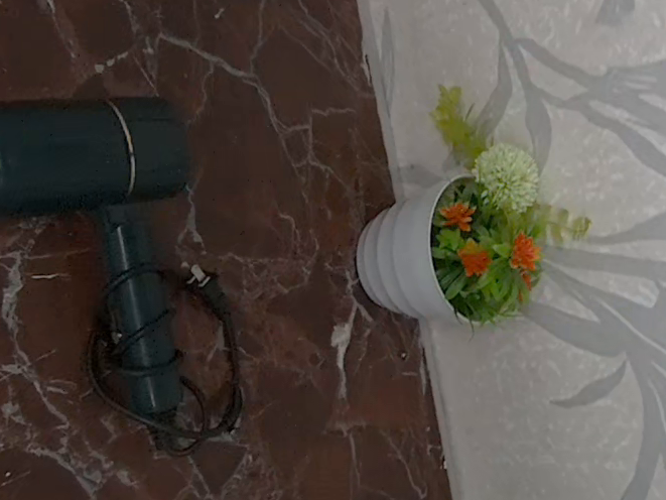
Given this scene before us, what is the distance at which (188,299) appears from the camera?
0.579 meters

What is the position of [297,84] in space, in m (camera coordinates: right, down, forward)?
(-0.025, -0.142, 0.659)

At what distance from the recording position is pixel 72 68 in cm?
54.6

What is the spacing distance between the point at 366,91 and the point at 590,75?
0.235 m

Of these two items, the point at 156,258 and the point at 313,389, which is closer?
the point at 156,258

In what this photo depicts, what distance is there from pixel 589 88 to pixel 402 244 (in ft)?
0.700

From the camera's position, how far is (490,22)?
2.108ft

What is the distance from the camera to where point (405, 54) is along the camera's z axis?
72.8cm

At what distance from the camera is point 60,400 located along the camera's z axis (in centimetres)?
52.0

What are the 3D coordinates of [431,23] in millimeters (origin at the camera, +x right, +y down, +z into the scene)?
(103, -216, 695)

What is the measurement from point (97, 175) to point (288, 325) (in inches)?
8.07

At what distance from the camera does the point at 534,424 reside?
0.679m

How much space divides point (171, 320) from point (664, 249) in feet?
1.309

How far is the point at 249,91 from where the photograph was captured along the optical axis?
63.0 centimetres

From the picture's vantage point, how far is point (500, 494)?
729 mm

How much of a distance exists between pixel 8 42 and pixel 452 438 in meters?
0.502

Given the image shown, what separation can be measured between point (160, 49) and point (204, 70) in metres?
0.034

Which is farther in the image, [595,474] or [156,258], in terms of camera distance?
[595,474]

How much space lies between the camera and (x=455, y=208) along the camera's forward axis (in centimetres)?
58.8

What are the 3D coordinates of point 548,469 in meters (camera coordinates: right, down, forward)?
(0.221, 0.213, 0.675)

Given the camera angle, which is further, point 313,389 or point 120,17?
point 313,389
